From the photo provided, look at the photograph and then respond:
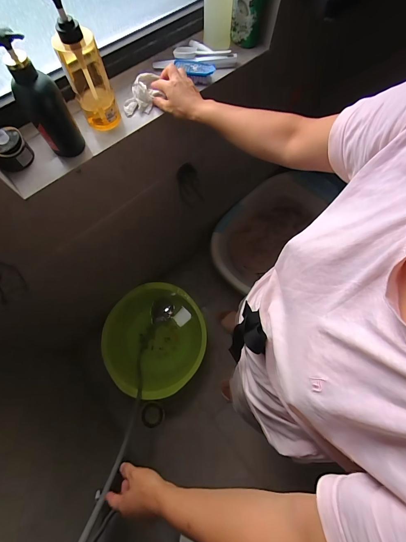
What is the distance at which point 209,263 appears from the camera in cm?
129.0

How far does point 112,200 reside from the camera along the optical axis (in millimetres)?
644

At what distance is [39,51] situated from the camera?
41.2cm

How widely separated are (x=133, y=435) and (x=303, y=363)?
112.3 centimetres

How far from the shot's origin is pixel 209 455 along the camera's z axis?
3.670 feet

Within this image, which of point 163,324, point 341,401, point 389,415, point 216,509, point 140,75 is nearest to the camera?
point 389,415

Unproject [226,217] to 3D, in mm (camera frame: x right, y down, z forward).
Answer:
(108, -280, 1276)

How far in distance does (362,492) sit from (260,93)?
0.777 m

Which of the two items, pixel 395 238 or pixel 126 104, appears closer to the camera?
pixel 395 238

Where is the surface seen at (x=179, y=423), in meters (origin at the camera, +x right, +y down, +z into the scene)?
(-0.108, 0.630, 1.194)

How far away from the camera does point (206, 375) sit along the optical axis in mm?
1279

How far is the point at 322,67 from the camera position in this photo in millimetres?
629

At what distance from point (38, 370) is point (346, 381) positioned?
1132 mm

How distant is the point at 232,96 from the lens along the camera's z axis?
62.8cm

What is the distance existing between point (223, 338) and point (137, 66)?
1.112m

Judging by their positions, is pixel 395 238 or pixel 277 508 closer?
pixel 395 238

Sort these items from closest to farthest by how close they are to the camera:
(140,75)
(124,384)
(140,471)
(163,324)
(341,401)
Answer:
1. (341,401)
2. (140,471)
3. (140,75)
4. (124,384)
5. (163,324)

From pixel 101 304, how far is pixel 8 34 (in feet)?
3.347

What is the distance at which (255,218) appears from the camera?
1.466 metres

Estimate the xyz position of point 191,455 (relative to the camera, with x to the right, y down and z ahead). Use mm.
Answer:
(-52, 709, 1120)

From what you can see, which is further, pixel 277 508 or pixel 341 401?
pixel 277 508

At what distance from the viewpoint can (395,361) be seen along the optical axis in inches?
7.60

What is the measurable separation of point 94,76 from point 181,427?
1.253m
